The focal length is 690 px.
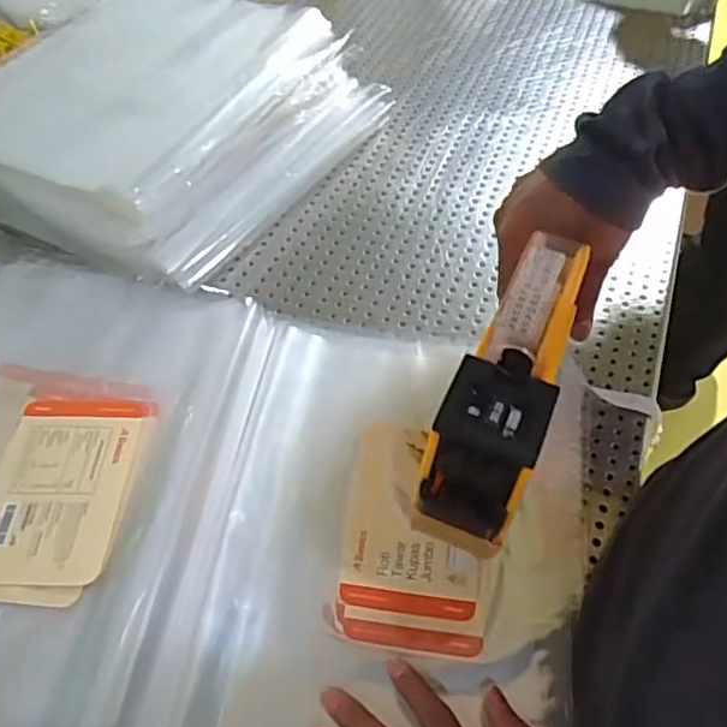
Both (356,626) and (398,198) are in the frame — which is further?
(398,198)

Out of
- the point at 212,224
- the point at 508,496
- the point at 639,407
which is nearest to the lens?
the point at 508,496

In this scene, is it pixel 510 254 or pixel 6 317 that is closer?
pixel 510 254

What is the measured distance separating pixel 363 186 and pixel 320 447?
0.287m

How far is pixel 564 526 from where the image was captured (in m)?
0.458

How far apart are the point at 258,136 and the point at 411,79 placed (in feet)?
0.869

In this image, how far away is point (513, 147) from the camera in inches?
28.07

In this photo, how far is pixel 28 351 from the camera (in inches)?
20.69

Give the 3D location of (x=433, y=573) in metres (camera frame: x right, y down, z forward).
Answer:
(0.044, 0.133, 0.435)

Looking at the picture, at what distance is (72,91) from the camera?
60.4cm

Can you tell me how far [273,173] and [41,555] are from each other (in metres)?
0.360

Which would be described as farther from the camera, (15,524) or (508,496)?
(15,524)

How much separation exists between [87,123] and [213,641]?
0.418 m

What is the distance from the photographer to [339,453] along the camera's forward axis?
484 mm

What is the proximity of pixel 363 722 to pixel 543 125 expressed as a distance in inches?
23.94

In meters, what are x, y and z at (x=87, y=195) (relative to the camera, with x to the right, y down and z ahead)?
(-0.213, -0.130, 0.539)

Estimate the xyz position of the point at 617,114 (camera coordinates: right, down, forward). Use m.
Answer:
(0.151, -0.148, 0.403)

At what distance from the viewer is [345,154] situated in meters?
0.676

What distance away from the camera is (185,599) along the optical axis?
42.4 centimetres

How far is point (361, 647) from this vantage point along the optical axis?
0.411 meters

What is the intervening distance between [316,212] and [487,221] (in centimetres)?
15.8

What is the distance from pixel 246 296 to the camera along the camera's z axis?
1.879 feet

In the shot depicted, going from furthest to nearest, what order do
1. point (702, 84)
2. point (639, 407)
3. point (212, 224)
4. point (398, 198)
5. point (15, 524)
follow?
point (398, 198)
point (212, 224)
point (639, 407)
point (15, 524)
point (702, 84)
